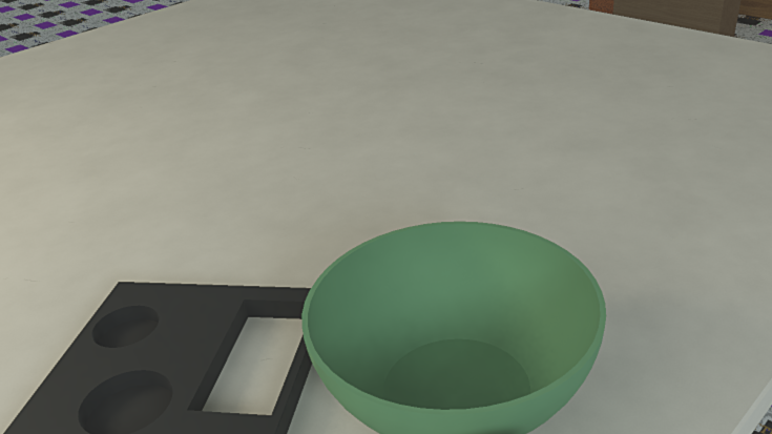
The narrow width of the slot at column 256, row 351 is 1.9 inches.
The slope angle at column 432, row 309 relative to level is 50°.
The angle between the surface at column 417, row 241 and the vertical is 8°.
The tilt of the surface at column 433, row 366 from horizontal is 0°.
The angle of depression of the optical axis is 32°.
